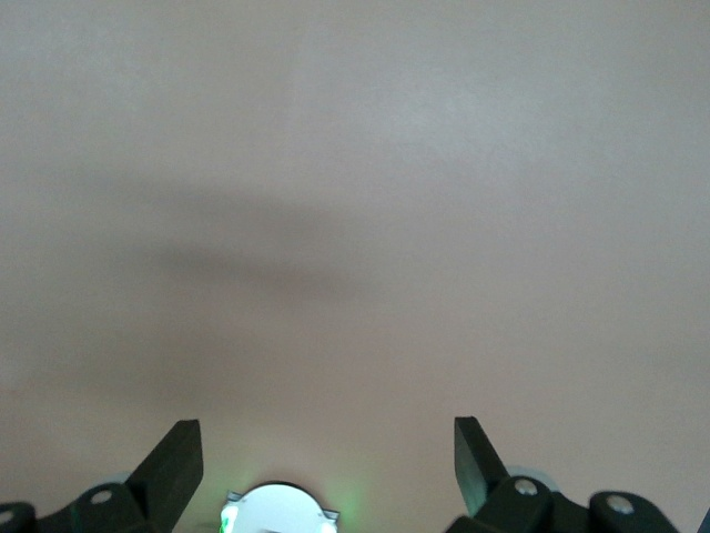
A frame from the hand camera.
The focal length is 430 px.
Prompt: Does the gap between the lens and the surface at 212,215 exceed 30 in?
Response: no

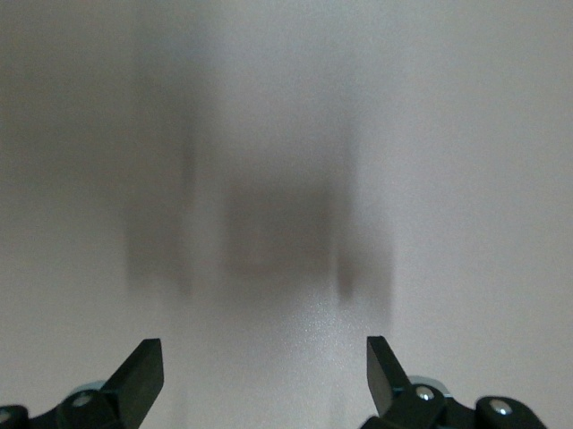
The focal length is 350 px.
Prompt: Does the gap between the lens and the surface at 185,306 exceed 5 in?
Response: yes

